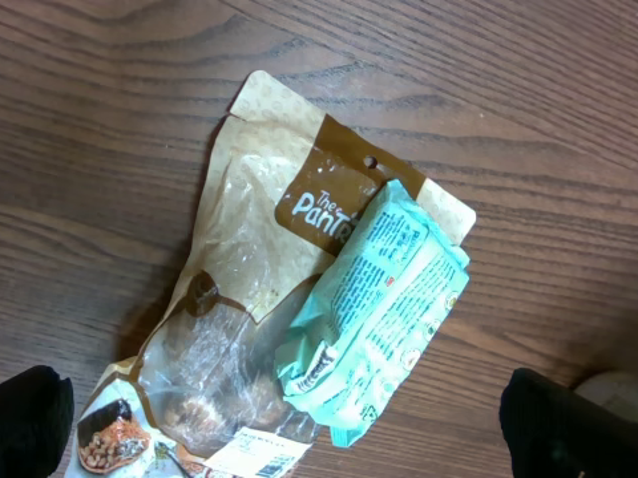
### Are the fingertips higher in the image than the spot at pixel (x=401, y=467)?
yes

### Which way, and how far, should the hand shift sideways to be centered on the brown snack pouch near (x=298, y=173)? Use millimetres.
right 14 mm

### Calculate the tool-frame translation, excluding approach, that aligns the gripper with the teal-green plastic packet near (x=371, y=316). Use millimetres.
right 50 mm, down 56 mm

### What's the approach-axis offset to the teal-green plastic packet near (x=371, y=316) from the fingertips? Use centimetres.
about 10.5 cm

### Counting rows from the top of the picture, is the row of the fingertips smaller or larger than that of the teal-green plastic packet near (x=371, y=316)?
larger

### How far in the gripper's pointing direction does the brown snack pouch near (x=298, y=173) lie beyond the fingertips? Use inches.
about 5.4 in

